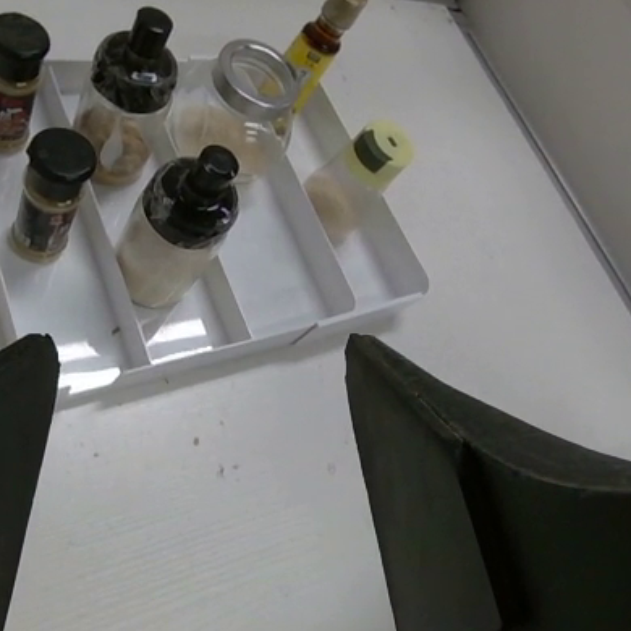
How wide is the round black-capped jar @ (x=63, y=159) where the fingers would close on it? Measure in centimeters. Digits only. 3.4
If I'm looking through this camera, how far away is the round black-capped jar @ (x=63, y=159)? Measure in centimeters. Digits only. 37.5
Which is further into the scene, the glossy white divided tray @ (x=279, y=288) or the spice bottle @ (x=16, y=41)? glossy white divided tray
